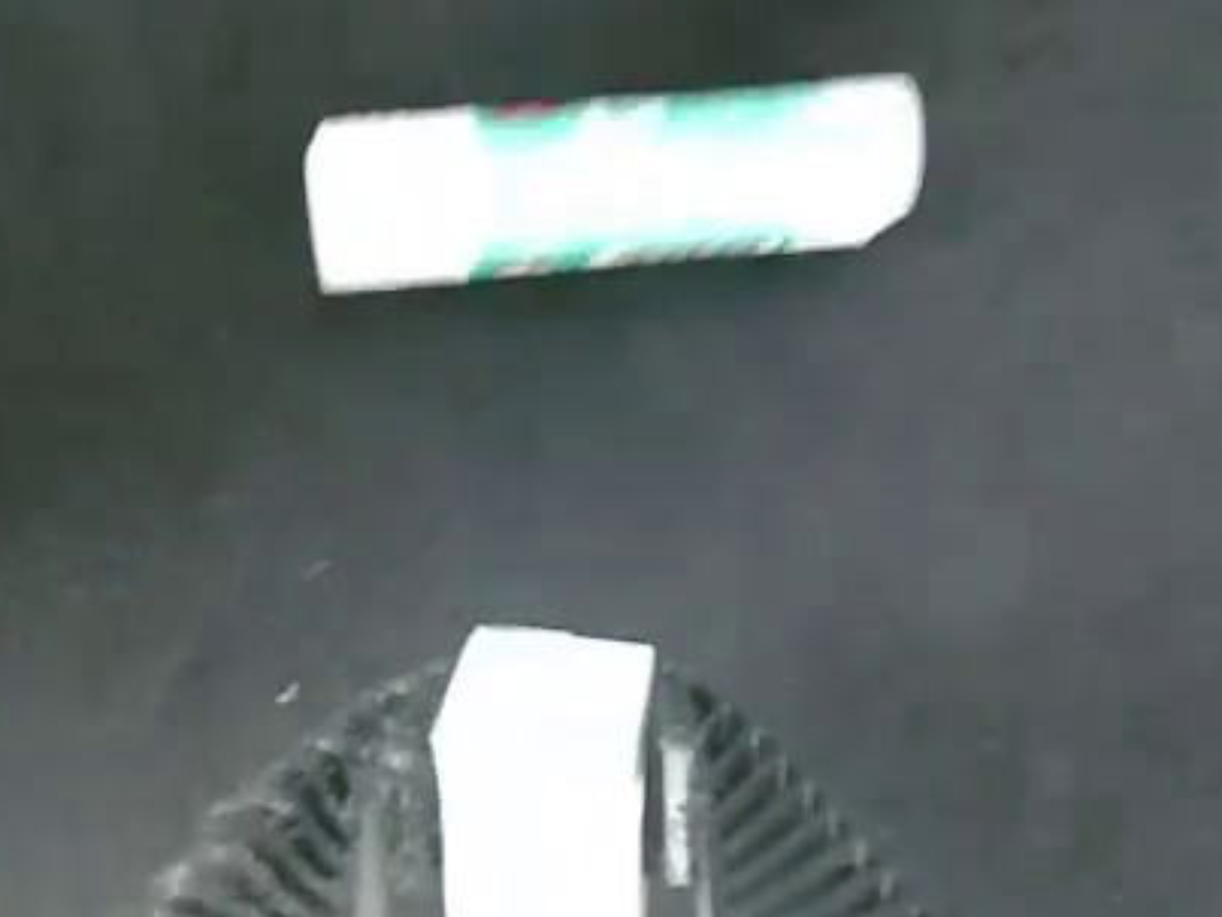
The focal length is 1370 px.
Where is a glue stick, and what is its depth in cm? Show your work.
Pixel: (615, 186)
Edges: (306, 208), (924, 156)
Apparent span = √((924 − 306)² + (208 − 156)²) = 620 px
Real span ≈ 9.5 cm
Depth = focal length × real span ÷ apparent span = 1370 × 9.5 ÷ 620 = 21.0 cm
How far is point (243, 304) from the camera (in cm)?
21.2
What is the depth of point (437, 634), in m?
0.228
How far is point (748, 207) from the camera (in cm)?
20.6
